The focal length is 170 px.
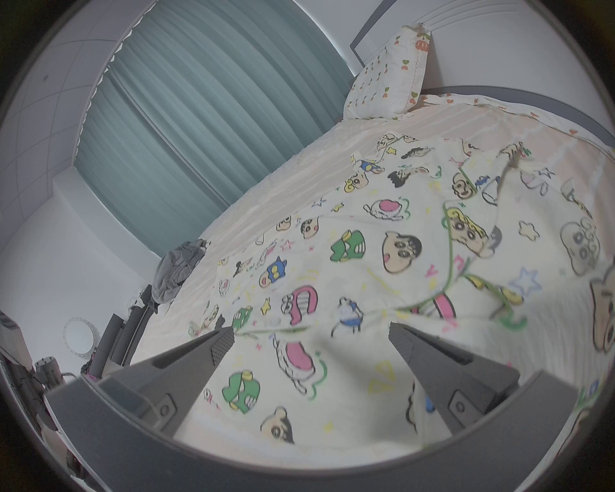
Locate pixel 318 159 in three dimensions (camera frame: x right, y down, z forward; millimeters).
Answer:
(44, -318, 566)

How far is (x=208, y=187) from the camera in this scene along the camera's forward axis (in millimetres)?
1491

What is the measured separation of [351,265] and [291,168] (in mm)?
756

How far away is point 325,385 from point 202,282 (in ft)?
1.64

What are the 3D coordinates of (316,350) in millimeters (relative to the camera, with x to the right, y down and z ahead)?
(8, 87, 125)

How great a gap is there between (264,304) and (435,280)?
0.629 feet

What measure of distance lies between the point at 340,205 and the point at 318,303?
153mm

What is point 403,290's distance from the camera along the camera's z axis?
0.12m

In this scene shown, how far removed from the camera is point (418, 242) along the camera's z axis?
0.14 metres

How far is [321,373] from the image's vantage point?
0.11m

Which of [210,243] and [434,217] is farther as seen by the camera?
[210,243]

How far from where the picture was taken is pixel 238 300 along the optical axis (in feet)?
0.85

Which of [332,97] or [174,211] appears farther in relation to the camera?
[174,211]

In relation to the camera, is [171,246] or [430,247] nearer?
[430,247]

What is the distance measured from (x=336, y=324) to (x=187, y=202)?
2.04m

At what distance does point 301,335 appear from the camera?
0.473 ft

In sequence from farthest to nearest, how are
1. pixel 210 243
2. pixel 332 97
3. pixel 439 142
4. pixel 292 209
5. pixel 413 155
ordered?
1. pixel 332 97
2. pixel 210 243
3. pixel 292 209
4. pixel 413 155
5. pixel 439 142

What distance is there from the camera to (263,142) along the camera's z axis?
1287mm

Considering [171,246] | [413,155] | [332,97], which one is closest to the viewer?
[413,155]

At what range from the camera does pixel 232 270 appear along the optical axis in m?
0.36

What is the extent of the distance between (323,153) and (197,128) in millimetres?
1387

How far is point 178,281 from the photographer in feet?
2.20

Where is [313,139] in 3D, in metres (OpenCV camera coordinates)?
(0.054, -0.939, 1.303)
